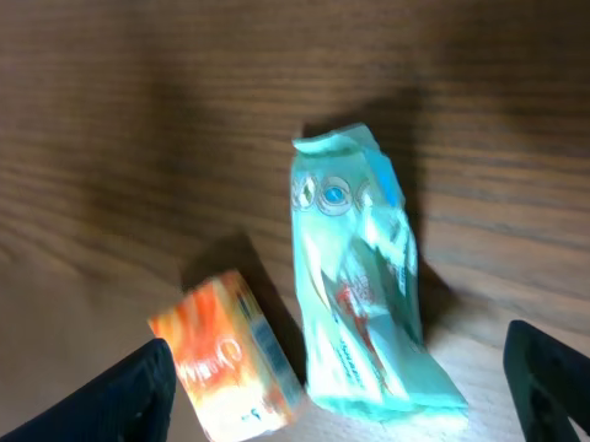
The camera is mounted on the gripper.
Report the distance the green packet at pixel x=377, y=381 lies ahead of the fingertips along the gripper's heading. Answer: Approximately 0.04 metres.
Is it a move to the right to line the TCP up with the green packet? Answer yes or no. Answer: Yes.
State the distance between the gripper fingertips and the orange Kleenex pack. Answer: Approximately 0.10 metres.
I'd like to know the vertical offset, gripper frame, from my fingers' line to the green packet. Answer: Down 0.04 metres.
